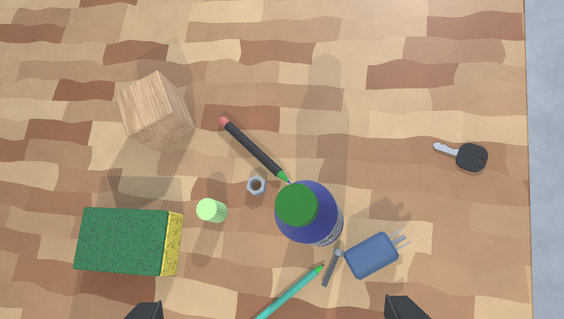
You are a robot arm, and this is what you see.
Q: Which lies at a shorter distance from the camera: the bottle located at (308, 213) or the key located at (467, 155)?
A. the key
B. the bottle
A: B.
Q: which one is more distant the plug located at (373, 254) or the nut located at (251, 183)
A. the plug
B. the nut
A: B.
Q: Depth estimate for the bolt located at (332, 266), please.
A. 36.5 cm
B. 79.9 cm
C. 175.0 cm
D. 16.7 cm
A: A.
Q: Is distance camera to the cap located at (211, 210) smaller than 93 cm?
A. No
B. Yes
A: B.
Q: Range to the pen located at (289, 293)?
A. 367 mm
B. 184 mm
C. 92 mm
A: A.
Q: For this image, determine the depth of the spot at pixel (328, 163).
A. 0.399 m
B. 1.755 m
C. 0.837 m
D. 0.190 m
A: A.
